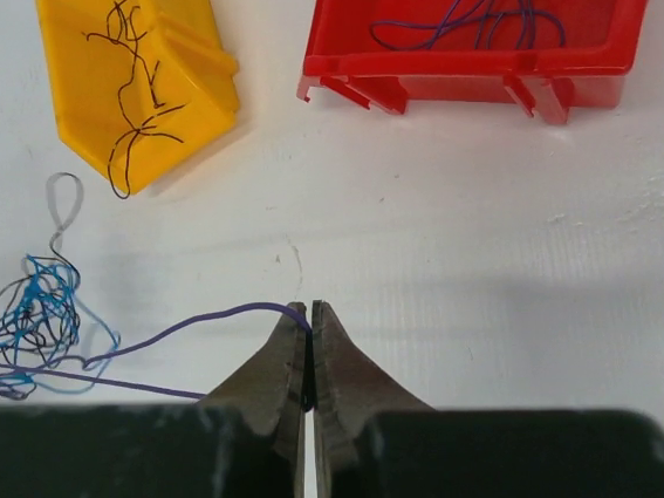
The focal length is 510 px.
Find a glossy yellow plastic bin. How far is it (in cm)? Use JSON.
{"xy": [141, 65], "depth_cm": 44.3}
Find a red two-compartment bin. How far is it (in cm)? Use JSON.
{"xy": [469, 67], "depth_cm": 20.3}
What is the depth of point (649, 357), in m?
0.228
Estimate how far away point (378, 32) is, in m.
0.311
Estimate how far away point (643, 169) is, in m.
0.234
